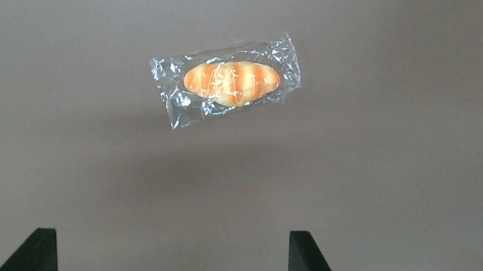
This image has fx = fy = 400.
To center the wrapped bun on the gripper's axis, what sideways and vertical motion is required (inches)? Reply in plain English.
That's 2.3 inches to the right and 0.1 inches up.
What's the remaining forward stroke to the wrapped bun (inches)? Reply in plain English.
14.6 inches more.
